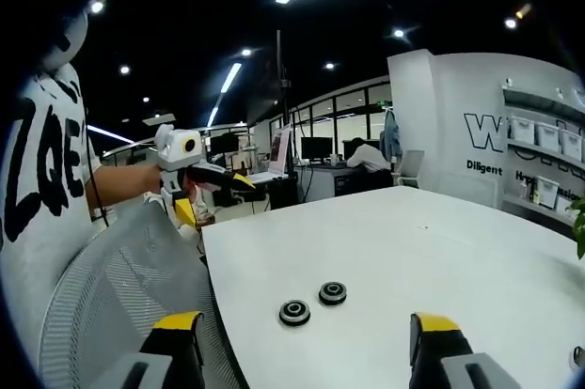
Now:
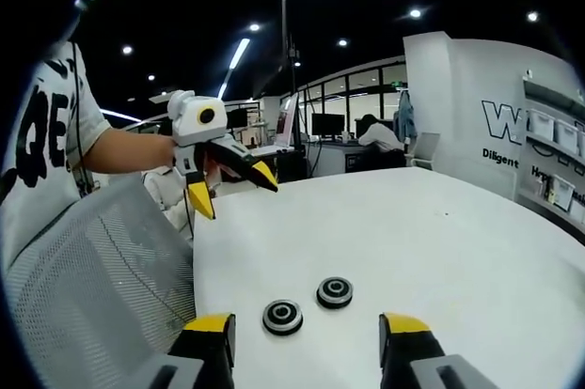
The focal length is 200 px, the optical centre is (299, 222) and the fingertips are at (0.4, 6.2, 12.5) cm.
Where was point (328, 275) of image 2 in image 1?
[327, 280]
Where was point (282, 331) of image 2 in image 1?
[295, 322]
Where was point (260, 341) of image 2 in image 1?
[277, 331]
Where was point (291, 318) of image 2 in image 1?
[301, 313]
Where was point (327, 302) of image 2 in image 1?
[327, 299]
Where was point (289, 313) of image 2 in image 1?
[299, 309]
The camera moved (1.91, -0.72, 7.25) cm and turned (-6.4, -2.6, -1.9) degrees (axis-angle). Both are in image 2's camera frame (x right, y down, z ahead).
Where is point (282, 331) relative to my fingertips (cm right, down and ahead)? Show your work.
In image 1: (295, 322)
Lens distortion: large, but it mostly cancels out here
Corrected for the turn = (295, 322) rotated by (6.4, 2.6, 1.9) degrees = (301, 295)
Shift in y = 295 - 331 = -36 px
Pixels from centre = 295 - 222 = 73 px
Depth = (focal length × move down - pixels from centre × move ahead) / shift = (200 × (-0.72) - 73 × 7.25) / (-36) = (-144 - 529.25) / (-36) = -673.25 / (-36) = 18.7 cm
Right of the camera ≈ -1.9 cm
Down from the camera ≈ 11.5 cm
From the fingertips = (right, down, depth) - fingertips = (-1.9, 11.5, 18.7) - (0.4, 6.2, 12.5) = (-2.3, 5.3, 6.2) cm
Would the fingertips close on that exact spot? no
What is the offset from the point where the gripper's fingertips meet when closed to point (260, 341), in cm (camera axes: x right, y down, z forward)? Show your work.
In image 1: (277, 331)
Lens distortion: too large to triangulate
Depth by eye ≈ 18.2 cm
Right of the camera ≈ -4.2 cm
Down from the camera ≈ 12.7 cm
From the fingertips = (right, down, depth) - fingertips = (-4.2, 12.7, 18.2) - (0.4, 6.2, 12.5) = (-4.6, 6.5, 5.7) cm
Would the fingertips close on that exact spot? no
